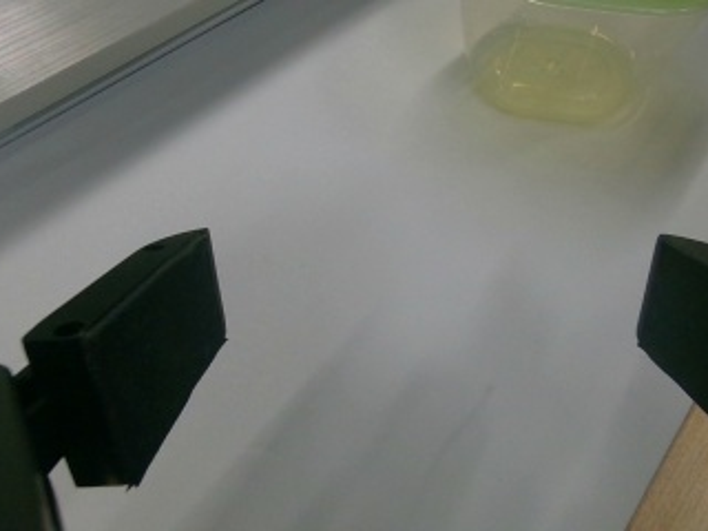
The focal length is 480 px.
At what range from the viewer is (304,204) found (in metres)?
0.170

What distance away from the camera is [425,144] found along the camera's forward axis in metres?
0.182

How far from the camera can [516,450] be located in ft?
0.398

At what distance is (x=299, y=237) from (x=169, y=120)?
8.0 centimetres

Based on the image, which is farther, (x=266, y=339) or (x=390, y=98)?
(x=390, y=98)

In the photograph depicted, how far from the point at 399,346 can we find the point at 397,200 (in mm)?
55

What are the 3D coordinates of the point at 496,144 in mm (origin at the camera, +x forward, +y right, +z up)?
(180, 55, 46)

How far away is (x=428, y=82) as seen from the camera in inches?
7.91

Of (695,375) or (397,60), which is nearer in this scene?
(695,375)

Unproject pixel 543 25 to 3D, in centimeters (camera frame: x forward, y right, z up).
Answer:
(21.8, 8.9, 11.3)

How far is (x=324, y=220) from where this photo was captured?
16.6 cm

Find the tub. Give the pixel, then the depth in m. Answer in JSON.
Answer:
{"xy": [554, 71], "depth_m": 0.201}

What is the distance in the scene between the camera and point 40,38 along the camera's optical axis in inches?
8.07

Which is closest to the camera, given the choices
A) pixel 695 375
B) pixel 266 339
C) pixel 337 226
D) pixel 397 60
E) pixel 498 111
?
pixel 695 375

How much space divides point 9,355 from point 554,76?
8.67 inches

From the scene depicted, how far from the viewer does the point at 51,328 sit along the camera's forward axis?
0.227ft

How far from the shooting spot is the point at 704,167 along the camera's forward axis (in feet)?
0.553

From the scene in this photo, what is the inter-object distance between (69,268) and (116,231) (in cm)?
1.8
